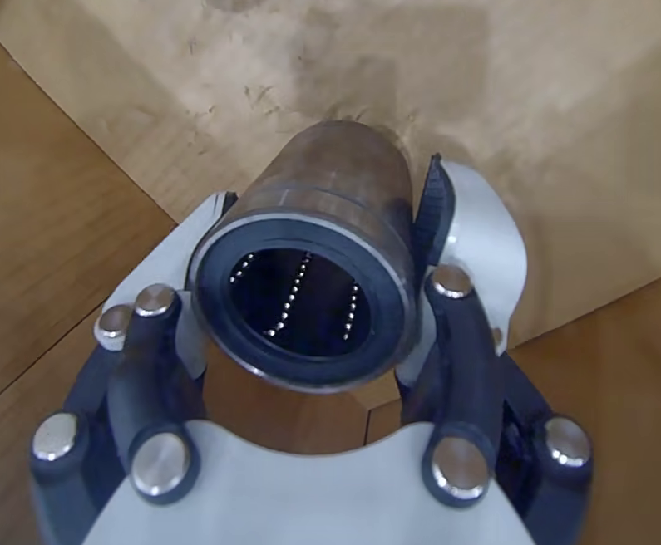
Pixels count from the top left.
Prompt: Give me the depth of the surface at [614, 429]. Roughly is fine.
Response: Roughly 14 cm.

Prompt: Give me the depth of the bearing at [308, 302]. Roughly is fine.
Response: Roughly 11 cm.

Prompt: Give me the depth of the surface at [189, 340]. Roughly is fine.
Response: Roughly 10 cm.

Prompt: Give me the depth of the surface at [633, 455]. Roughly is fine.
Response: Roughly 13 cm.

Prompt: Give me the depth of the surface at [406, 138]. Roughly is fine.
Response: Roughly 15 cm.

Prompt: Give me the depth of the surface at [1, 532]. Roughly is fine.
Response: Roughly 11 cm.

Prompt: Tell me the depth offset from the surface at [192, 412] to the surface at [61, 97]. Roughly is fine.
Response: The surface at [61, 97] is 9 cm farther back.

